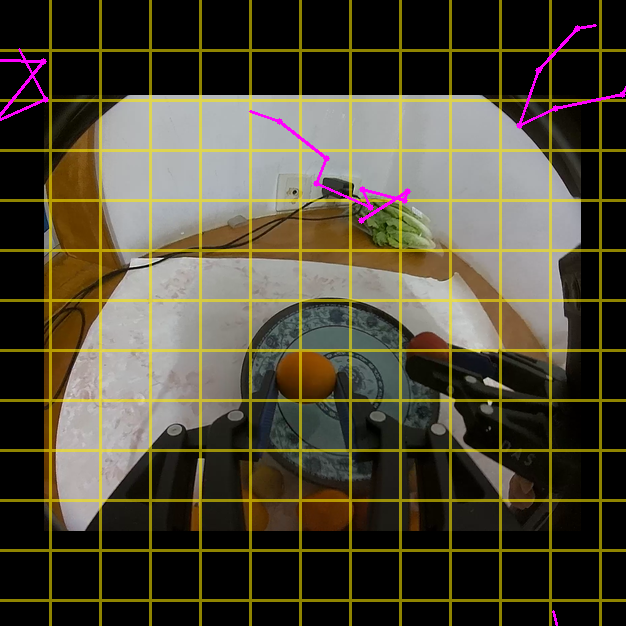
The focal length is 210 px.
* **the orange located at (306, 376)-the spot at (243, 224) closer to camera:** the orange located at (306, 376)
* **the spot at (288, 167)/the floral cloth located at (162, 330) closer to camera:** the floral cloth located at (162, 330)
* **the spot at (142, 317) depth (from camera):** 0.184 m
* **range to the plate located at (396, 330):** 0.203 m
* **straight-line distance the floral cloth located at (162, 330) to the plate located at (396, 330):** 0.248 m
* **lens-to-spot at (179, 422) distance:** 0.128 m
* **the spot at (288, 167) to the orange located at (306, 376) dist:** 0.424 m
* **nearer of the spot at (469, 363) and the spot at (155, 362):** the spot at (469, 363)
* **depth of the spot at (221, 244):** 0.303 m
